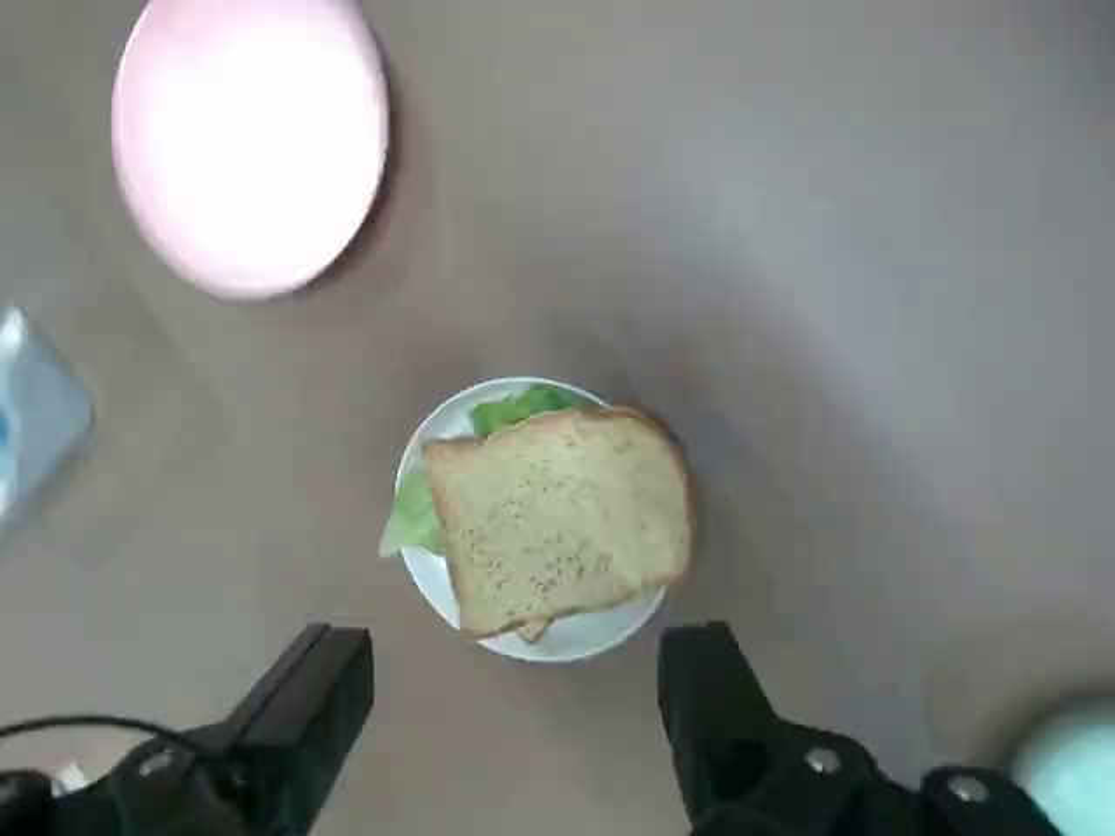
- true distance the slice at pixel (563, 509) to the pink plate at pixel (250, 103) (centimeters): 33
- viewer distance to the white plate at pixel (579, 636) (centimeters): 43
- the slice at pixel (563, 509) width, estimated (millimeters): 134
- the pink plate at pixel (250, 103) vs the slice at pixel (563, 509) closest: slice
